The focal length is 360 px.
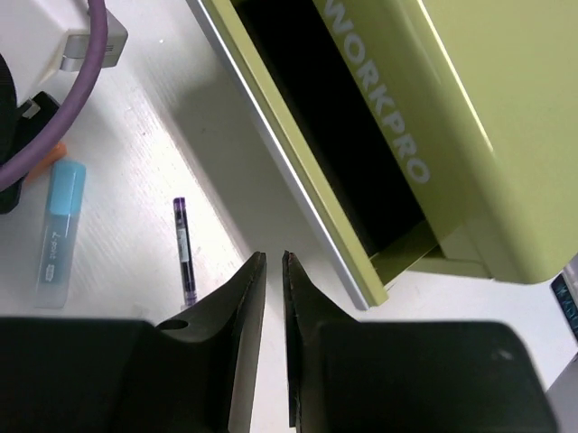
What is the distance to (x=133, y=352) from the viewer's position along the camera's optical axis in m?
0.034

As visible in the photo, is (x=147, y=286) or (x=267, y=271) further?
(x=267, y=271)

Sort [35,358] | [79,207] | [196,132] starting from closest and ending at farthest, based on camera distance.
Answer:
[35,358]
[79,207]
[196,132]

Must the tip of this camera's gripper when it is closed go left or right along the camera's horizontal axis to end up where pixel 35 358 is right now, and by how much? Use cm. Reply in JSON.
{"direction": "left", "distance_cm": 1.7}

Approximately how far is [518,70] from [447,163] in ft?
0.207

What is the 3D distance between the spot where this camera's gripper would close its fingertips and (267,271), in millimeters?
205

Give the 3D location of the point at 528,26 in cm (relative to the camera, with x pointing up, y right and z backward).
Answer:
(11.1, 13.6, -19.9)

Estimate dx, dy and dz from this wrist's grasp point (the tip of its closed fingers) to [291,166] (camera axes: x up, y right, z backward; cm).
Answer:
(5.1, 0.8, -7.0)

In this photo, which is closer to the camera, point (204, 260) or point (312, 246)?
point (204, 260)

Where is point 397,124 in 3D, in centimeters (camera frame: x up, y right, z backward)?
(6.0, 6.7, -21.7)

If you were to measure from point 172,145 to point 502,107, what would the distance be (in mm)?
261

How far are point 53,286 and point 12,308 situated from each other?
34 mm

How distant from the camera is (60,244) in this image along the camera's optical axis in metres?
0.279

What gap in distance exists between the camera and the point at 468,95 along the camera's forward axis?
18.2 centimetres

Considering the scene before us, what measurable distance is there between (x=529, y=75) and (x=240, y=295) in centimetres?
20.6

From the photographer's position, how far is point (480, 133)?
0.185m

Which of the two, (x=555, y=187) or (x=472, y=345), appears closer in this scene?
(x=472, y=345)

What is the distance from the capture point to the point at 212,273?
0.332 metres

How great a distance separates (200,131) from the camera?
1.101 ft

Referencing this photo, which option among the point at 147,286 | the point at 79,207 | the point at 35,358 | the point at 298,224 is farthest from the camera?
the point at 298,224

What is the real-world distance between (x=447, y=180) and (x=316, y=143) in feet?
0.367

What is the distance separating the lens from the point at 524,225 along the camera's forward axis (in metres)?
0.190

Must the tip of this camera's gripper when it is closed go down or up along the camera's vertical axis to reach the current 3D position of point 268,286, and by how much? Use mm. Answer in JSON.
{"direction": "down", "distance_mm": 47}

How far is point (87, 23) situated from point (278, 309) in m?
0.273

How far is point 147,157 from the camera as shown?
0.317 meters

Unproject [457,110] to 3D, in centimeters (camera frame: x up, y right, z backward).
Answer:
(5.8, 8.8, -18.4)

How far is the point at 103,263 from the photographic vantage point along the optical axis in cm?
29.9
